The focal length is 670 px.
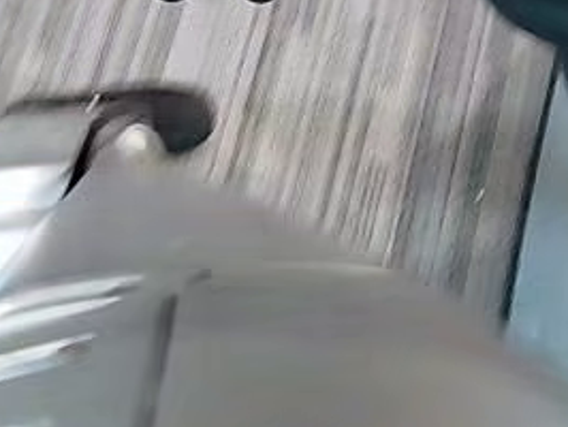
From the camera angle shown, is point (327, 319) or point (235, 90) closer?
point (327, 319)

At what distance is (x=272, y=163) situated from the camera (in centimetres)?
64.6

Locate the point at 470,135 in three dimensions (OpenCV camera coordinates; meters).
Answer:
(0.197, -0.084, 0.716)

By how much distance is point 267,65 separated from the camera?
0.649 meters

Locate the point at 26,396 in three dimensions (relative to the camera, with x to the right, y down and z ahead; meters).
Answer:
(-0.069, 0.048, 0.181)

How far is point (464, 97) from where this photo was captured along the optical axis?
716mm

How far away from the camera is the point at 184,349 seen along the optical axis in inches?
7.63

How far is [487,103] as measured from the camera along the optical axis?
0.725 metres

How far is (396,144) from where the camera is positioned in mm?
688

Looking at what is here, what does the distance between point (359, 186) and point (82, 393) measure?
0.515 meters

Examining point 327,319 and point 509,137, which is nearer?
point 327,319

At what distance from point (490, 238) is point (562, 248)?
0.084 meters

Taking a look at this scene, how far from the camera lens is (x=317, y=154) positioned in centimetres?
66.1

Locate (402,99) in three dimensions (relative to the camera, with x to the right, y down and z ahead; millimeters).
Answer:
(122, -119, 693)

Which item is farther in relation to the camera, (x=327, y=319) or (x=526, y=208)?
(x=526, y=208)

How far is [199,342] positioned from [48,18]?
0.492 m

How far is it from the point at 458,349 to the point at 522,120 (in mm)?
599

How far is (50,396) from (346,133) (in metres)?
0.523

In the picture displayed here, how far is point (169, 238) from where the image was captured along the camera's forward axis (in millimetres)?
218

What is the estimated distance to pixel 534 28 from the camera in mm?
107

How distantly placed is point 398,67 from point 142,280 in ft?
1.835
